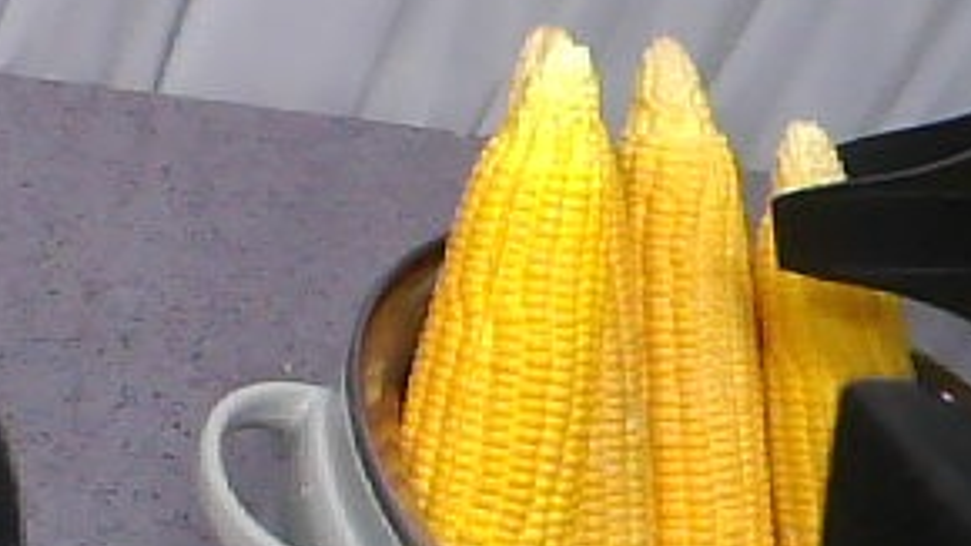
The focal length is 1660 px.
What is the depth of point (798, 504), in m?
0.49
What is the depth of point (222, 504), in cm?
38.6
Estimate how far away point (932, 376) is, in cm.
53.2
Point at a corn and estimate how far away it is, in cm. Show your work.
Position in the image: (704, 430)
Edge pixels: (646, 348), (756, 339)
Span in the image = sqrt((756 - 646)^2 + (348 - 339)^2) = 110 px
Actual span: about 3.4 cm
Depth = focal length * actual span / span in the image = 1660 * 3.4 / 110 = 51.3 cm
